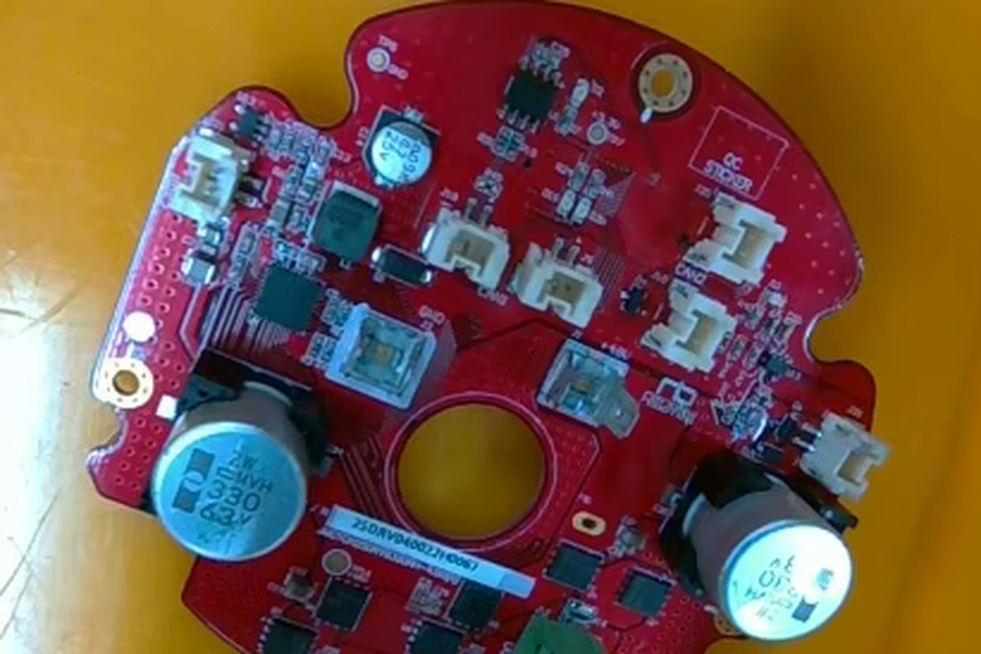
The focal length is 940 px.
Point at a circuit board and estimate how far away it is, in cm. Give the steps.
Position in the image: (636, 254)
Edge pixels: (241, 650), (724, 70)
Span in the image = sqrt((724 - 241)^2 + (650 - 70)^2) = 755 px
Real span ≈ 9.1 cm
Depth = focal length * real span / span in the image = 940 * 9.1 / 755 = 11.3 cm
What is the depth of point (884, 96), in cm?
12.1
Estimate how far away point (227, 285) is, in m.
0.105
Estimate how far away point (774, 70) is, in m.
0.118
